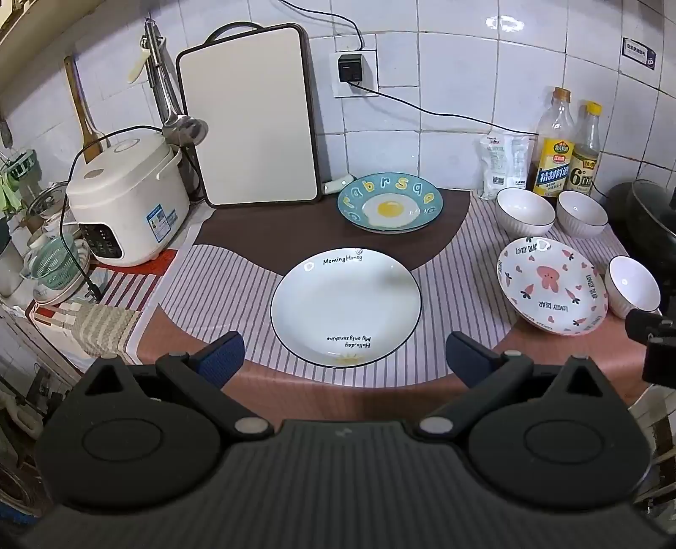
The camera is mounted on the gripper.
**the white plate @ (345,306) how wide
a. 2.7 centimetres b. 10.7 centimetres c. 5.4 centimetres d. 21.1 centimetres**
d.

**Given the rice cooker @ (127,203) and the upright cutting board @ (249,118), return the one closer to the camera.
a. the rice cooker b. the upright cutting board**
a.

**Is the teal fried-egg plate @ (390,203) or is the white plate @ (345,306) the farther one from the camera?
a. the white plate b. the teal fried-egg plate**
b.

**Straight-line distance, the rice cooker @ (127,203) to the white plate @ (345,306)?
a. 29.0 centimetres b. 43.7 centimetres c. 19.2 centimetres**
b.

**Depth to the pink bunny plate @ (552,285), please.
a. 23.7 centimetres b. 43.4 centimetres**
b.

